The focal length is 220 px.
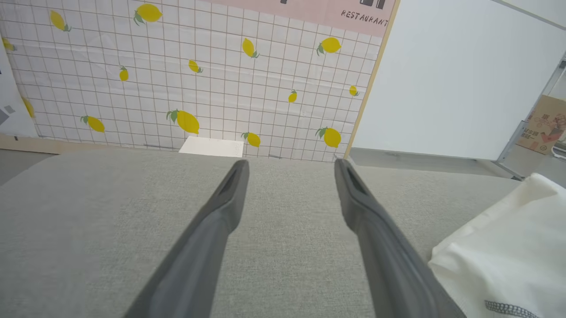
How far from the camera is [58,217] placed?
233mm

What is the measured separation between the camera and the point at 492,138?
1252mm

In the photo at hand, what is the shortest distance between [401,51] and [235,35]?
2.372 feet

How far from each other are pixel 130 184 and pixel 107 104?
67.4 cm

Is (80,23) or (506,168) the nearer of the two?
(80,23)

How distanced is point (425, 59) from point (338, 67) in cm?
49.8

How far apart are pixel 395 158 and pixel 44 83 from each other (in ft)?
5.18

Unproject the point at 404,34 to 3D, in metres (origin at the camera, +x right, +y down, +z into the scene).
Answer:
(0.528, -0.496, 0.914)

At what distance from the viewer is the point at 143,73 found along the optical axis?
738 millimetres

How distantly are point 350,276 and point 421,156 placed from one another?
54.06 inches

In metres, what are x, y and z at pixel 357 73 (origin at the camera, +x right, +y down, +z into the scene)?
(0.287, -0.289, 0.814)

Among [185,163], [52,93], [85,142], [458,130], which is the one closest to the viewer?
[185,163]

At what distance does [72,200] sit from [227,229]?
0.29 m

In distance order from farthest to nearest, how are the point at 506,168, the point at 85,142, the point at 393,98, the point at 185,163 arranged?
1. the point at 506,168
2. the point at 393,98
3. the point at 85,142
4. the point at 185,163

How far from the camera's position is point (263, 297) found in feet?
0.62

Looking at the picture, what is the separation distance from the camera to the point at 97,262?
194 millimetres

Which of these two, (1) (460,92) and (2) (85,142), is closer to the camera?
(2) (85,142)

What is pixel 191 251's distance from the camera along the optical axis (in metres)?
0.07

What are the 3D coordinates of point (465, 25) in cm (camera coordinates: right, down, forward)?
(81.4, -55.2, 91.8)

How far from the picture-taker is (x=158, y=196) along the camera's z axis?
0.28 meters

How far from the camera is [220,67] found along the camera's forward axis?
0.76 metres

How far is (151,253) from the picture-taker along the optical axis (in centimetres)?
21.0
